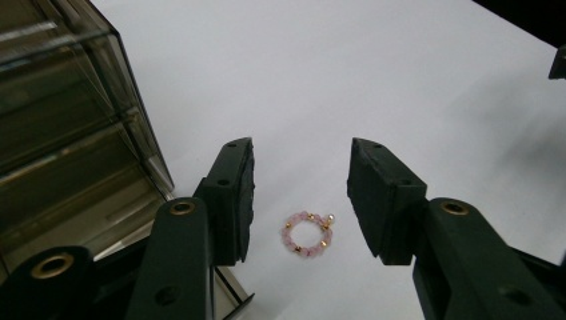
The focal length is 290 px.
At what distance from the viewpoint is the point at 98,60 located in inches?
3.41

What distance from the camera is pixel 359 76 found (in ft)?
0.804

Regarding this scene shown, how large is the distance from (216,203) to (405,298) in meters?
0.132

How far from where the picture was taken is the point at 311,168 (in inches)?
7.46

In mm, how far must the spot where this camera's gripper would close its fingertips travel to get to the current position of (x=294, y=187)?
71

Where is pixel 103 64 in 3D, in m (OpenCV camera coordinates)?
(-0.055, -0.029, 0.088)

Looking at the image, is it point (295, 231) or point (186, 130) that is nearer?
point (295, 231)

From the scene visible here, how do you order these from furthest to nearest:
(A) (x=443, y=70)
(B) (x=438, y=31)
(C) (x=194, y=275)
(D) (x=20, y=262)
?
(B) (x=438, y=31) → (A) (x=443, y=70) → (D) (x=20, y=262) → (C) (x=194, y=275)

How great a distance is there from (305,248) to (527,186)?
0.584 feet

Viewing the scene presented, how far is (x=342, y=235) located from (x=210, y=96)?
13.0cm

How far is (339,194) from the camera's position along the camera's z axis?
0.183m

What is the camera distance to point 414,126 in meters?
0.225

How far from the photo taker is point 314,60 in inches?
9.70

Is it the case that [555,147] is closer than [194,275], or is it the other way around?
[194,275]

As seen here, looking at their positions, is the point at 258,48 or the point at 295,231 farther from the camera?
the point at 258,48

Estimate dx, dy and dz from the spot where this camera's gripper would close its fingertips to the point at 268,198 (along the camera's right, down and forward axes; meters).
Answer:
(-0.018, 0.021, 0.062)

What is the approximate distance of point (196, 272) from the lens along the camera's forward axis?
0.052 meters

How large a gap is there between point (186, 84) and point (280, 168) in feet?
0.311

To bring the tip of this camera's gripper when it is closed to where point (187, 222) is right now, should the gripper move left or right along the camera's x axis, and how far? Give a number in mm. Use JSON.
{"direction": "left", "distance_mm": 32}

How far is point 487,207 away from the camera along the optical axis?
196mm

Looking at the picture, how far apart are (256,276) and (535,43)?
39.1 cm

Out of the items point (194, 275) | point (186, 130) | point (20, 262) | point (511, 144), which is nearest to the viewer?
point (194, 275)

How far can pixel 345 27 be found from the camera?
0.918ft

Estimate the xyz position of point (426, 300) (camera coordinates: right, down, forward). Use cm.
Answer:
(3.3, 3.2, 6.6)

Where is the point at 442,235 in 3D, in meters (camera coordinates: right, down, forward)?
(0.035, 0.017, 0.064)

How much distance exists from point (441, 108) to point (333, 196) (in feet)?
0.441

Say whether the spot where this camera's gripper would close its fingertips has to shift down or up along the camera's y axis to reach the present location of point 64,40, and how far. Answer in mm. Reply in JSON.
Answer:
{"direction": "up", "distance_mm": 35}
